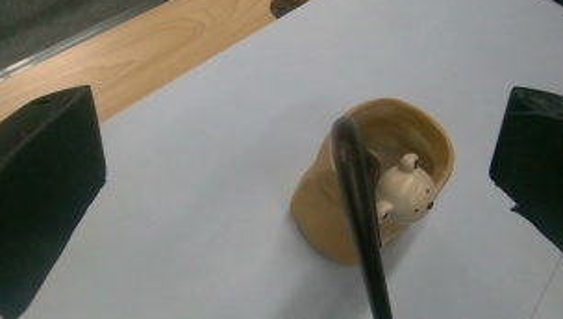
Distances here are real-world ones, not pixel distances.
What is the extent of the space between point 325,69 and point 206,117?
4.59 inches

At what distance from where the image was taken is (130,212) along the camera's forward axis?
26.0 centimetres

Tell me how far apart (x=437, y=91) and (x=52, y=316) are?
33.6 cm

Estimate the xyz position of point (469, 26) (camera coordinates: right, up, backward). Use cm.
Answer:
(19.8, 14.0, -41.9)

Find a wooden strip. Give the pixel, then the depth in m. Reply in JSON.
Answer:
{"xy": [158, 36], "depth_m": 0.369}

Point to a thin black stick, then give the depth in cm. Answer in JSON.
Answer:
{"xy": [362, 223], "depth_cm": 9.9}

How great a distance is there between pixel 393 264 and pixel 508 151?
0.205 metres

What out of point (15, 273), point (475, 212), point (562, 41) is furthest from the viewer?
point (562, 41)

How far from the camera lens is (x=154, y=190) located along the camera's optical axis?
271 mm

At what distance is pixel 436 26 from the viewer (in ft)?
1.343

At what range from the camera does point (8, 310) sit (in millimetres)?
61

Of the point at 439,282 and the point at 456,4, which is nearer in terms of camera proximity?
the point at 439,282

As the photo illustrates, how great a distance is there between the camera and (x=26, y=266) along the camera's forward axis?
0.065m

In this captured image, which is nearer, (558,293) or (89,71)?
(558,293)

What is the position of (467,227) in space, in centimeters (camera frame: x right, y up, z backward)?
(13.5, -4.9, -29.6)

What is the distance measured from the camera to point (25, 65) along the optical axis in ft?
3.440

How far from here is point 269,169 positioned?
11.55 inches

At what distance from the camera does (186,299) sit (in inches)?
9.44

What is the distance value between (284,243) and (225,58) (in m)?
0.168
